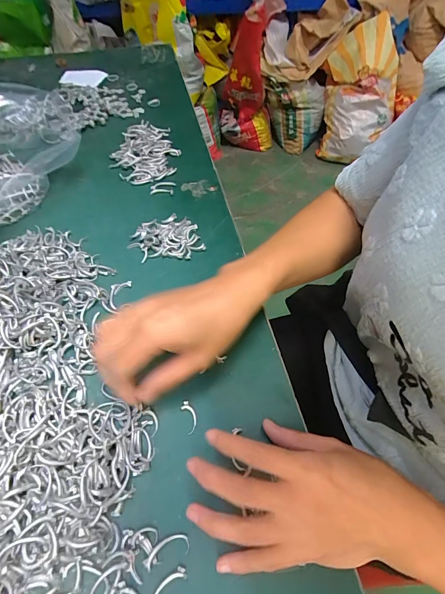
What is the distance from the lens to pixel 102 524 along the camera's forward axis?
0.246 metres

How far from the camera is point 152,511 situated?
0.252m

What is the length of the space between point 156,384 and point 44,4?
1453 mm

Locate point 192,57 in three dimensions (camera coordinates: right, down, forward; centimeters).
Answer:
(-12.5, -102.2, 142.5)

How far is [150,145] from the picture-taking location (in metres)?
0.490

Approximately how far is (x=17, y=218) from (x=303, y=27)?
5.648 ft

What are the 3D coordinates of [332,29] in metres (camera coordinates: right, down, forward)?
(0.514, -1.258, 1.538)

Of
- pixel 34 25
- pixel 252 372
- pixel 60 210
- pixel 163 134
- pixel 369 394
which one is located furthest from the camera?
pixel 34 25

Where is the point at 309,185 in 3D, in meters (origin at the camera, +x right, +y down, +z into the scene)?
(0.410, -0.529, 1.573)

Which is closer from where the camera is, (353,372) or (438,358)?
(438,358)

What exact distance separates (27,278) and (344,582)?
0.365 m

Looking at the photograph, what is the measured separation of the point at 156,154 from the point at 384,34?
1588 mm

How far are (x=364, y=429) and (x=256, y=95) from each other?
164.5 cm

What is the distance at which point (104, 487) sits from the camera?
24.9 cm

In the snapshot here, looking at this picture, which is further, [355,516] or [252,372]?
[252,372]

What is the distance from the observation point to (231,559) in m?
0.226

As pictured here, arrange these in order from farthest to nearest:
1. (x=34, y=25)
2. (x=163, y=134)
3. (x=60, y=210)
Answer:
(x=34, y=25), (x=163, y=134), (x=60, y=210)

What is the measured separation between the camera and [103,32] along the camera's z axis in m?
1.365

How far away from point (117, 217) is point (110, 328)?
0.209 metres

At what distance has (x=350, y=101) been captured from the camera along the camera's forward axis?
158.1 cm

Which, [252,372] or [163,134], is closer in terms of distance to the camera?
[252,372]

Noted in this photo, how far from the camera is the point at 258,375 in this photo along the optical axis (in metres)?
0.312

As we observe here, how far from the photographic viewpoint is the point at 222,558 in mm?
228
